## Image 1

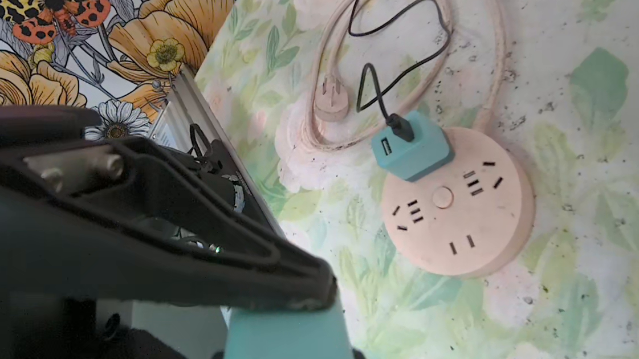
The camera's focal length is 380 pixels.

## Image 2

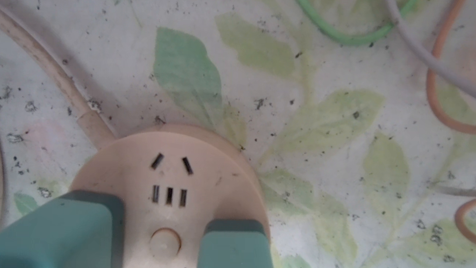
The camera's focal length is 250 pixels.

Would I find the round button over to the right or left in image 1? right
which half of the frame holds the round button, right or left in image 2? left
